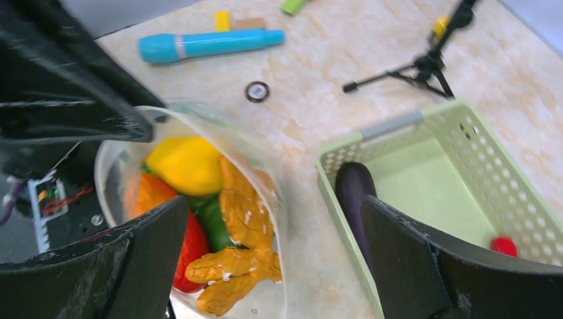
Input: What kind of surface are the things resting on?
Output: A light wood-look tabletop
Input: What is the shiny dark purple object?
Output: It looks like an eggplant.
Input: For this image, is the camera closer to the teal marker at x=206, y=43 or not, when compared with the spot at x=186, y=163?
Output: No.
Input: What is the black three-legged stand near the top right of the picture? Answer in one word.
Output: Tripod
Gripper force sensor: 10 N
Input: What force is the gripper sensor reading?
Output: The gripper force sensor reads 10 N.
